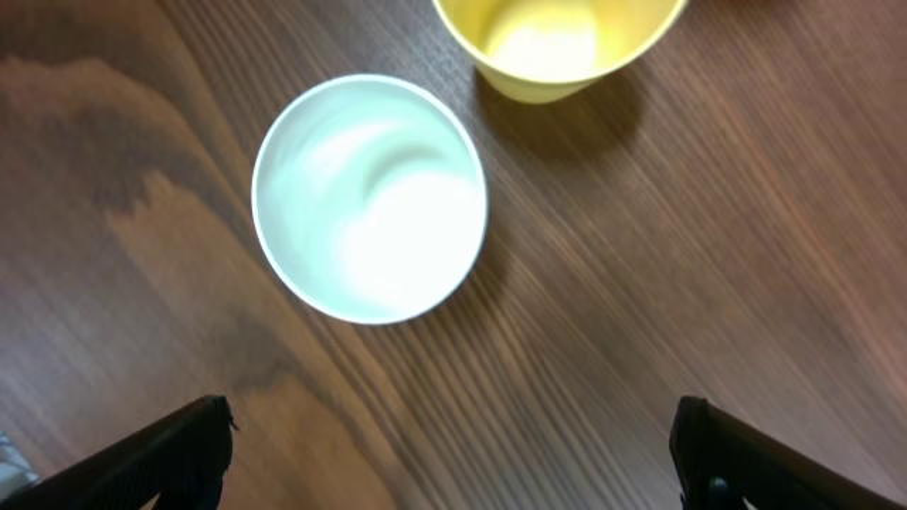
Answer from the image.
[request] You're trying to reach the yellow cup. Move left or right?
[reply] The side of the gripper that the yellow cup is on is the right.
[request] What up/down adjustment of the end effector, in its own frame, centers it on the yellow cup?
[reply] In the wrist camera image, the vertical offset of the yellow cup from the gripper's pointing line is 6.7 cm up.
[request] If I'm looking through this camera, how far away is the yellow cup?
[reply] In this image, the depth of the yellow cup is roughly 21.3 cm.
